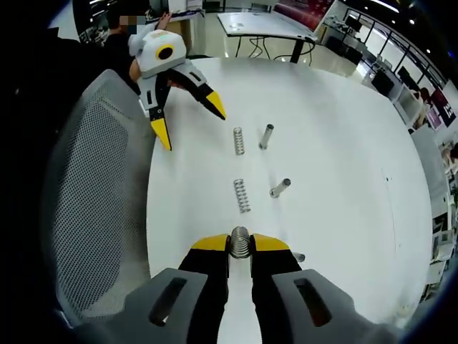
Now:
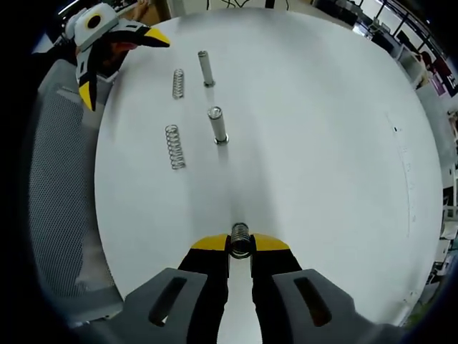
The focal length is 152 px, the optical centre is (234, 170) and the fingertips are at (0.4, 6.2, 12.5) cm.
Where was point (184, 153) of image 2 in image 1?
[248, 200]
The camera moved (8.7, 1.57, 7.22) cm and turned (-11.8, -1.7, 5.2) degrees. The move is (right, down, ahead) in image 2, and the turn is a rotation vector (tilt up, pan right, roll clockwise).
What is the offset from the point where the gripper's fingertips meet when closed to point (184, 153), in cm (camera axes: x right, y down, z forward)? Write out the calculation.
Same point in image 1: (248, 200)
Lens distortion: small
Without the rotation = (248, 200) rotated by (11.8, 1.7, -5.2) degrees = (253, 167)
Disparity in x = 253 − 184 = 69 px
Pixels from centre = 253 − 234 = 19 px
Depth = (focal length × move right − pixels from centre × move ahead) / disparity = (152 × 8.7 − 19 × 7.22) / 69 = (1322.4 − 137.18) / 69 = 1185.22 / 69 = 17.2 cm
Right of the camera ≈ -6.0 cm
Down from the camera ≈ -2.0 cm
From the fingertips = (right, down, depth) − fingertips = (-6.0, -2.0, 17.2) − (0.4, 6.2, 12.5) = (-6.4, -8.2, 4.7) cm
Would the fingertips close on that exact spot? no
